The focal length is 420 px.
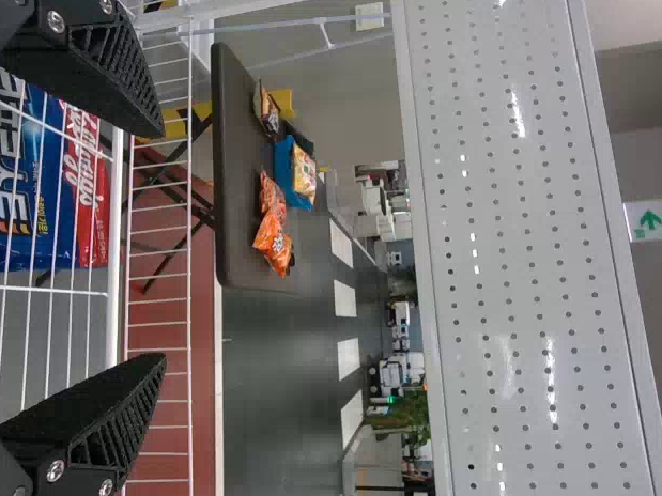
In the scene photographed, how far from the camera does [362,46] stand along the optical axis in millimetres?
1714

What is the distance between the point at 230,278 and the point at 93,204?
708 mm

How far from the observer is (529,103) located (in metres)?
0.413

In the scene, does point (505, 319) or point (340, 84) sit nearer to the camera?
point (505, 319)

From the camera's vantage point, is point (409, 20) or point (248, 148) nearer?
point (409, 20)

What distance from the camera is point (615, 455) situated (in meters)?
0.354

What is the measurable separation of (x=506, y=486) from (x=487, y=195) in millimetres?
265

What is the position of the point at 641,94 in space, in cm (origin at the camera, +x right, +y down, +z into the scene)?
(144.0, -71.5, 192.3)

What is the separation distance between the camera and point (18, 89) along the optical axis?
0.424 m

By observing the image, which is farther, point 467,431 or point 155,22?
point 155,22

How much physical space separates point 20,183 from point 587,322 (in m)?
0.567

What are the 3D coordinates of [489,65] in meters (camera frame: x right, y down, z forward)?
(0.162, -0.188, 0.427)

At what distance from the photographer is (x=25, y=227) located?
0.432 metres

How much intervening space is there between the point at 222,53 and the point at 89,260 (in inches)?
40.27

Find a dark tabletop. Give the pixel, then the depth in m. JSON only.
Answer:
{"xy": [236, 159], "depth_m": 1.299}

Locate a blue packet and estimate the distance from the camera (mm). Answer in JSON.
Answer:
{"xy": [287, 170], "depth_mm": 1619}

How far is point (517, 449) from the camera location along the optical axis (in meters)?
0.370

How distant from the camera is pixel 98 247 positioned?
48.0 cm

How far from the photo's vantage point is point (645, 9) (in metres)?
1.578
